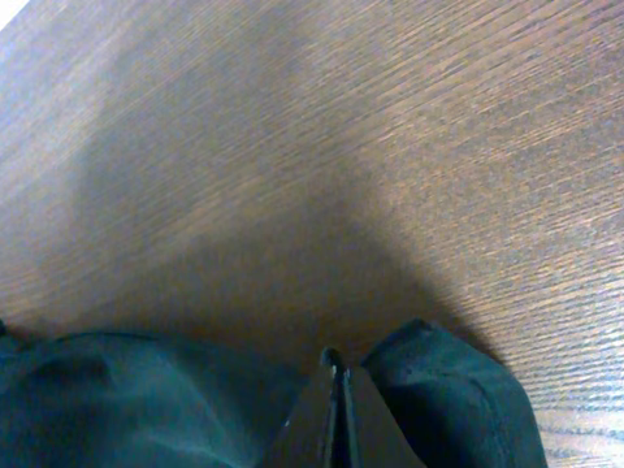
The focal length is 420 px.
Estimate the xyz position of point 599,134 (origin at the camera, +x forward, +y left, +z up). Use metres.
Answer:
(0.173, -0.125, 0.043)

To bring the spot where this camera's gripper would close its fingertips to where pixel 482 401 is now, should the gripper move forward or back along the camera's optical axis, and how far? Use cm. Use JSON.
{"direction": "forward", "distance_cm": 9.1}

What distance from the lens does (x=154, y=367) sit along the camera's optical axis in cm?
27.1

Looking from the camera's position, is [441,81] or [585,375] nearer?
[585,375]

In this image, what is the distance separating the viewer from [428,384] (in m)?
0.196

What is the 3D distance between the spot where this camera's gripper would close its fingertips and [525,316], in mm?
130

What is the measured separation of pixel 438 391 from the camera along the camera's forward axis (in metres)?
0.194

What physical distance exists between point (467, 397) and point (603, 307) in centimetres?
7.1

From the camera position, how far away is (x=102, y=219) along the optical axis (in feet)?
1.060

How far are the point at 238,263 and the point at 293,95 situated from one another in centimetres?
10.5

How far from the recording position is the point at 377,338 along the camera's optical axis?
0.220 metres

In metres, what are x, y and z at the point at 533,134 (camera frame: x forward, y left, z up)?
(0.185, -0.101, 0.045)

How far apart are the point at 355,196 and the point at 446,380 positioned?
0.336 ft

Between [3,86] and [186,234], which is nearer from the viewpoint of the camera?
[186,234]

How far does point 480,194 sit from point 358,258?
0.070 metres

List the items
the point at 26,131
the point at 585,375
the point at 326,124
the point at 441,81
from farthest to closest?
the point at 26,131 → the point at 326,124 → the point at 441,81 → the point at 585,375

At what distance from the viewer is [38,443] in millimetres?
322

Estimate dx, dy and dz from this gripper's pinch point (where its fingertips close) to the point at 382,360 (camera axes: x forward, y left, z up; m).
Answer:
(0.113, -0.029, -0.028)

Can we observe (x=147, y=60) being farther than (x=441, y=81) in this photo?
Yes

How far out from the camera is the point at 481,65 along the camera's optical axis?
0.645ft

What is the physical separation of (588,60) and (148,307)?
0.960 feet

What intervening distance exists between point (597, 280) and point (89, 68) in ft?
1.197

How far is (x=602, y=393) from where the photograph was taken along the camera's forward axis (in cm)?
17.1

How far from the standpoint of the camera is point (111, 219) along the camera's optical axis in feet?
1.044

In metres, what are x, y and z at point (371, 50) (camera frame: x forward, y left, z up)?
(0.223, -0.032, 0.099)

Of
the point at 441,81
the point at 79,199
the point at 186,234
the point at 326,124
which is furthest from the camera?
the point at 79,199

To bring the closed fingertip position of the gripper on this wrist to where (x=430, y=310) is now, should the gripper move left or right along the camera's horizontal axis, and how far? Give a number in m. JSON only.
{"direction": "right", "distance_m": 0.053}
